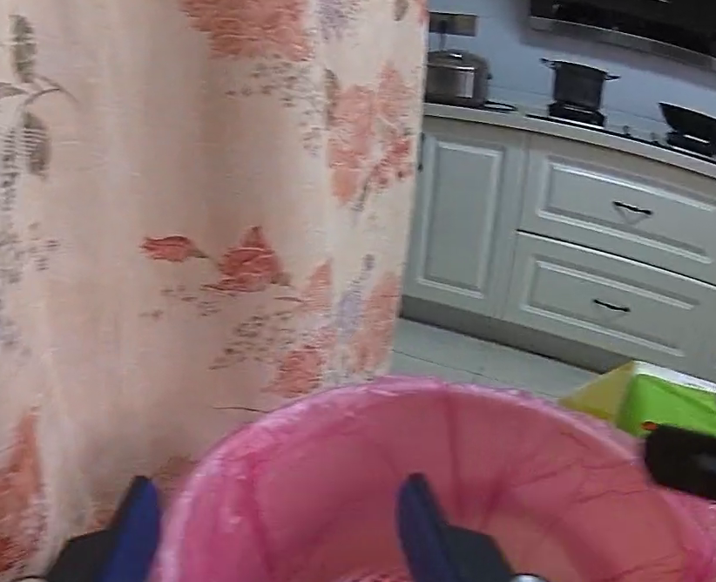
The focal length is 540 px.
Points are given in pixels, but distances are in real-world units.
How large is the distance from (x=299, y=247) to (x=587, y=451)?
214 mm

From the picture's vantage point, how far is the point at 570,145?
5.094 feet

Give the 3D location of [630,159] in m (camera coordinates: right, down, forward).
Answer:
(0.849, -0.423, 1.482)

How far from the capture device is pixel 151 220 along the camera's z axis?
27.8 cm

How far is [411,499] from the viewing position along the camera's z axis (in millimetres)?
109

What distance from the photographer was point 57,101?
0.203 meters

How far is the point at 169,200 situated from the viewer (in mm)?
284

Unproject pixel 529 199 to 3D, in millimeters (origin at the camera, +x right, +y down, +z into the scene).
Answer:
(554, -299, 1661)

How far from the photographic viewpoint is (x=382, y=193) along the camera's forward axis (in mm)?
555

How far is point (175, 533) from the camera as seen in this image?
0.180 m

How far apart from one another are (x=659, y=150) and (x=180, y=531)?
167.6 cm

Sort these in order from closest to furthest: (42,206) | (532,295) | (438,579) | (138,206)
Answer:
(438,579) → (42,206) → (138,206) → (532,295)

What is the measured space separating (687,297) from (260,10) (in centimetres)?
168.5

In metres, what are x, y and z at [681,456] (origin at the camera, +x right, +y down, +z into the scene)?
(0.092, 0.042, 0.125)

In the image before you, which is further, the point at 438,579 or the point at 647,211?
the point at 647,211

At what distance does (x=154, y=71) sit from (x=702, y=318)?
1.776 meters

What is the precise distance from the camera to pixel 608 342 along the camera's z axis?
5.503 feet

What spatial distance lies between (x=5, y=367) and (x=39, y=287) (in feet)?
0.195

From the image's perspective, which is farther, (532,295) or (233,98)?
(532,295)

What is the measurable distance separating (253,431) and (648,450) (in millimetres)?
175

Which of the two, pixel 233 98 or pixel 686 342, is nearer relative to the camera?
pixel 233 98

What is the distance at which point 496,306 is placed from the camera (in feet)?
5.964

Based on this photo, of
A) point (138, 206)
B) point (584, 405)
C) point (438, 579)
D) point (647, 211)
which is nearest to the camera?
point (438, 579)
